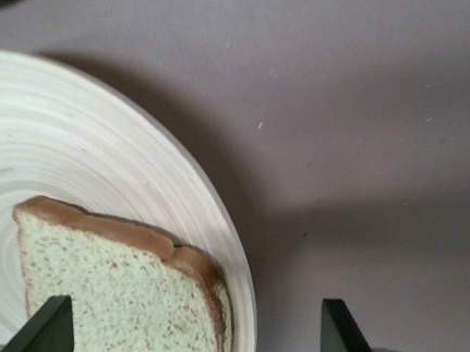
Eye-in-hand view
(1) In a straight line, how far is the bread seen at column 152, row 304 from the fingertips? Round it. Say it as you would aloud.
Solution: Seven centimetres.
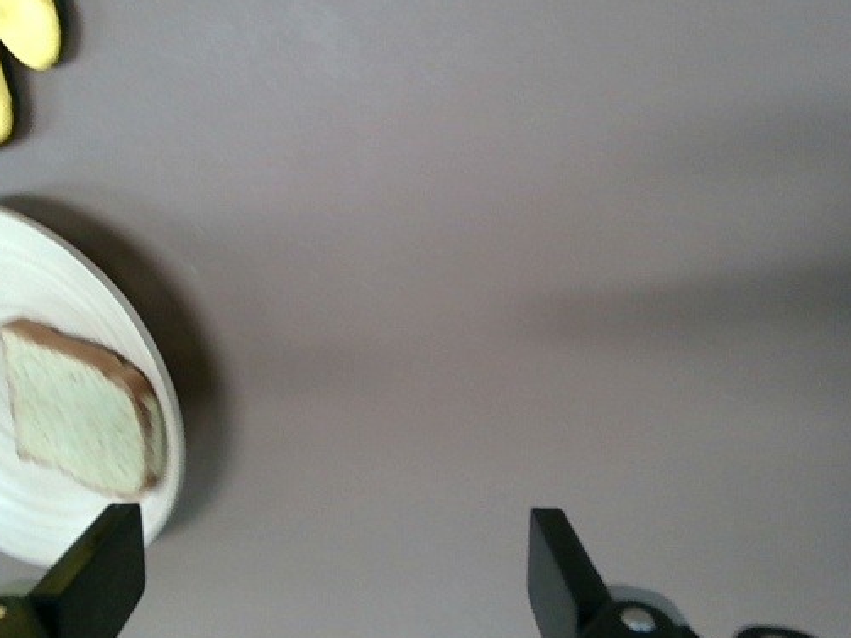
(2) In a straight line, how far is the bread from the fingertips? Round it. Say it as you would aloud.
Solution: Thirty-four centimetres.
